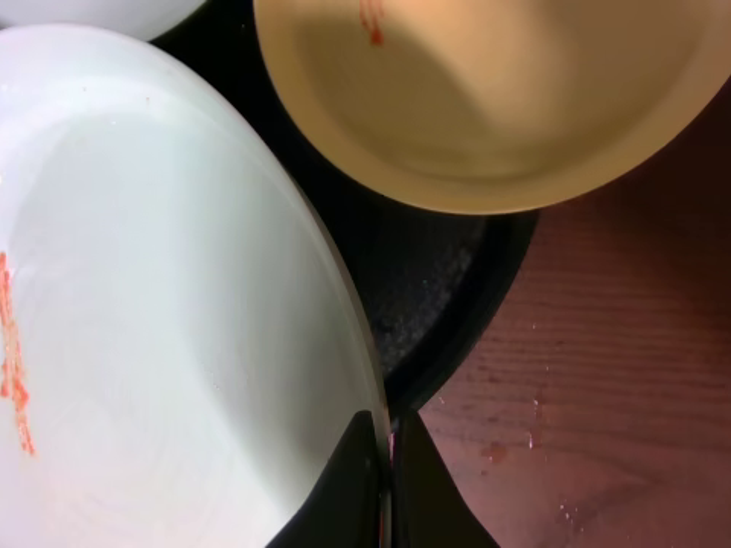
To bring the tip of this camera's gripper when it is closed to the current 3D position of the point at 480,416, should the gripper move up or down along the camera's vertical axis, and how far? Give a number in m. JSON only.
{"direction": "down", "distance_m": 0.029}

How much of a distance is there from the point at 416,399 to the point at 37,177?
146mm

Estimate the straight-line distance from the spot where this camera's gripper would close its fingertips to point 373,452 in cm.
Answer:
2.0

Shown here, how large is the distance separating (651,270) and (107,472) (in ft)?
0.714

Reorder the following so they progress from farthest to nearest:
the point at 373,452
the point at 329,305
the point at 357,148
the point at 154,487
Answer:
the point at 357,148
the point at 154,487
the point at 329,305
the point at 373,452

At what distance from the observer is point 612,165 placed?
0.166 metres

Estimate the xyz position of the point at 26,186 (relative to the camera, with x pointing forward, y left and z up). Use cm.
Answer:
(12.6, 8.5, 2.2)

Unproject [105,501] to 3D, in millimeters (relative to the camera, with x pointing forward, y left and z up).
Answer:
(129, 67, -59)

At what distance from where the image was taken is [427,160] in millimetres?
206

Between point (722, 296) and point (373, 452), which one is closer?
point (373, 452)

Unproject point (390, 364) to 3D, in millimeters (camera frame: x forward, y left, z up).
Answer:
(219, -11, -40)

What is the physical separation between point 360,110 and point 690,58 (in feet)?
0.394

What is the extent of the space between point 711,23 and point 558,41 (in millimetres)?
53

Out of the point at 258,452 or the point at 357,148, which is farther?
the point at 357,148

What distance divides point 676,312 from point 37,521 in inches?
9.67

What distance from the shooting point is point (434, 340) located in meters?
0.212

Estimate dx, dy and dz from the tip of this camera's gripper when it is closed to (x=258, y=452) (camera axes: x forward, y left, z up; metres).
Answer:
(0.019, 0.027, -0.007)

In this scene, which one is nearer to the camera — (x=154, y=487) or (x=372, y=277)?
(x=154, y=487)

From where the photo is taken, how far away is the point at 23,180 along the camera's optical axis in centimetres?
12.6

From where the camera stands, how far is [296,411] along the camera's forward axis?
0.109m

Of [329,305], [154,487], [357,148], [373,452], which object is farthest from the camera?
[357,148]

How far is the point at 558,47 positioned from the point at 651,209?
0.082 metres

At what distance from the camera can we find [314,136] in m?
0.199

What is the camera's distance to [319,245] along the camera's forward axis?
0.102 meters

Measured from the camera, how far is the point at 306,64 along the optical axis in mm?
202

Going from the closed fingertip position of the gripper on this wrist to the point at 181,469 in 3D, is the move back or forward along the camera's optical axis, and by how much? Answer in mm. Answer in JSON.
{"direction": "forward", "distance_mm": 26}

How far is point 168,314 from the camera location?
0.383 feet
